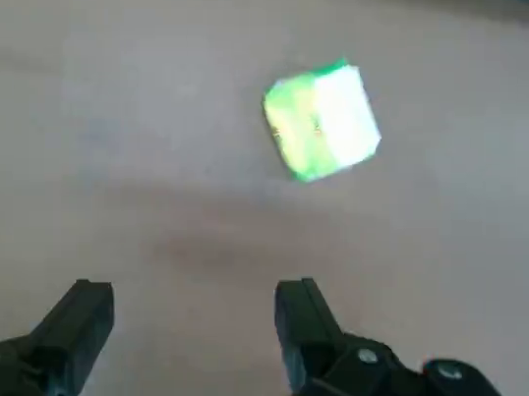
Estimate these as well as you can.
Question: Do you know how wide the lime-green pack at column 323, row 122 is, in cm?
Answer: 12.9 centimetres

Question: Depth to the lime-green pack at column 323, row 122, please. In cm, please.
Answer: 45.3 centimetres

